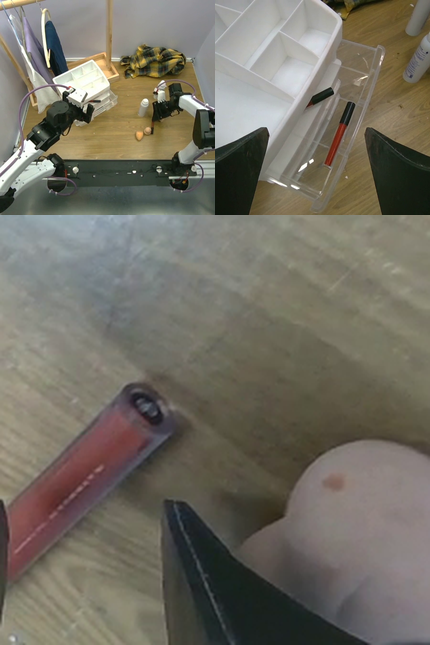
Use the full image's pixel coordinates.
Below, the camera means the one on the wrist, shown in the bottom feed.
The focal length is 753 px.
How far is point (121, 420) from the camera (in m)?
0.151
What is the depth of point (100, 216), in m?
0.141
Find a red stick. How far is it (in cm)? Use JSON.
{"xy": [88, 462], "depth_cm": 15.7}
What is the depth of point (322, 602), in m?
0.117
